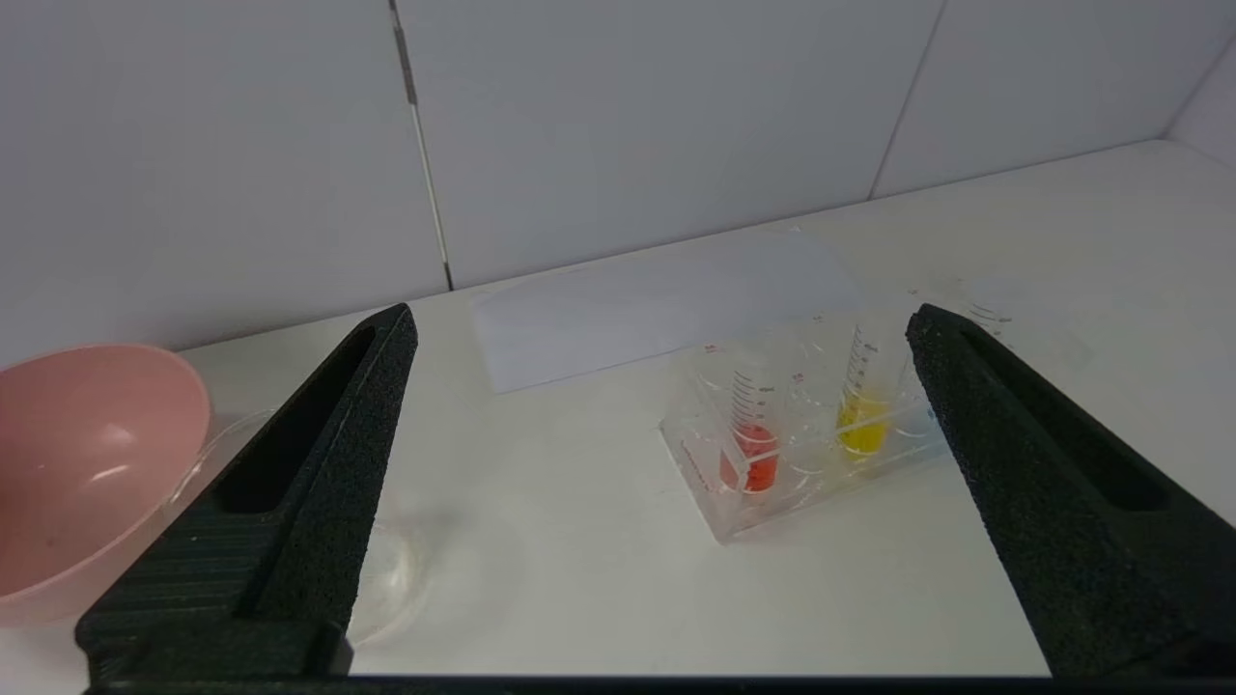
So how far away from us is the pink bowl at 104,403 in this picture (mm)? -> 360 mm.
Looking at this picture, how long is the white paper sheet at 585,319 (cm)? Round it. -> 30 cm.
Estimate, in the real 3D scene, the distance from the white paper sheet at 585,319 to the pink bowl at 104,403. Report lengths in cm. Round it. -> 30 cm.
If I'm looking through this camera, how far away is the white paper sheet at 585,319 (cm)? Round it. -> 47 cm.
